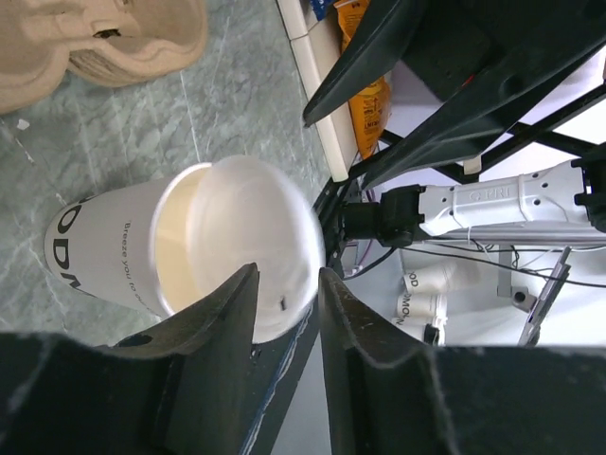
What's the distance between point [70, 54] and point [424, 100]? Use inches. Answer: 26.2 in
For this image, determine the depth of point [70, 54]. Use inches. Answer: 7.1 in
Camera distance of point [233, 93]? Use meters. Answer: 0.387 m
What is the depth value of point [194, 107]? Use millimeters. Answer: 338 mm
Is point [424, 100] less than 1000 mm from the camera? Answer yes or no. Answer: Yes
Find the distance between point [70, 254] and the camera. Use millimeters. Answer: 205 mm
